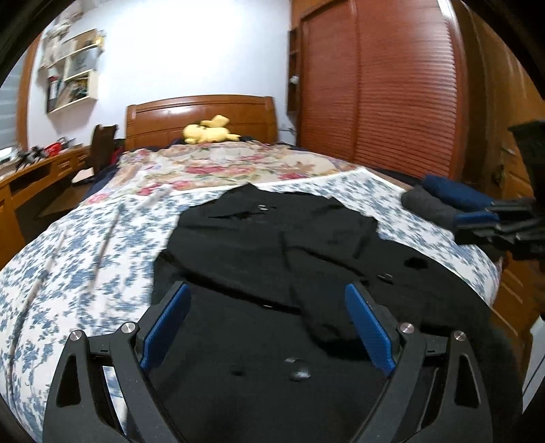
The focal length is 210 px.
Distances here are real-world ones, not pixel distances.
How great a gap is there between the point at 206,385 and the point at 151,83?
2.059 metres

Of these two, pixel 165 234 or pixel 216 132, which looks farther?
pixel 216 132

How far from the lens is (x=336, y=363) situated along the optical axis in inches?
6.30

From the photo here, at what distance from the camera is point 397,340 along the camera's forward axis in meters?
0.060

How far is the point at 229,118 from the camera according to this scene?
5.401ft

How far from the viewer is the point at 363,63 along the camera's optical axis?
81.9 cm

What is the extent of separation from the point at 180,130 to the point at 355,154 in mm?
1365

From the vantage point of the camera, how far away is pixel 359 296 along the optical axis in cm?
9.3

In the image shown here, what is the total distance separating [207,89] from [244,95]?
35.1 cm

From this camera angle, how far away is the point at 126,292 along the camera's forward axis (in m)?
0.250

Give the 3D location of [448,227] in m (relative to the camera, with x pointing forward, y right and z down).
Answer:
(0.409, 0.483, -0.007)

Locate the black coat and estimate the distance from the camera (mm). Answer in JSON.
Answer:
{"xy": [272, 239], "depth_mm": 364}

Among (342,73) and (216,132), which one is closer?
(342,73)

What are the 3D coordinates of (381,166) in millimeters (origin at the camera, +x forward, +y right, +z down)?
(942, 591, -329)

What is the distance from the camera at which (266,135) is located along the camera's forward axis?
6.003ft

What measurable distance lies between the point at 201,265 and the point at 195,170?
0.793 meters

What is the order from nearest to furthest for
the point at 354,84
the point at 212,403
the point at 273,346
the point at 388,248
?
1. the point at 212,403
2. the point at 273,346
3. the point at 388,248
4. the point at 354,84

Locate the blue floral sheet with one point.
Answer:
[84, 255]

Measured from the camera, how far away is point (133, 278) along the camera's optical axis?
0.278 metres
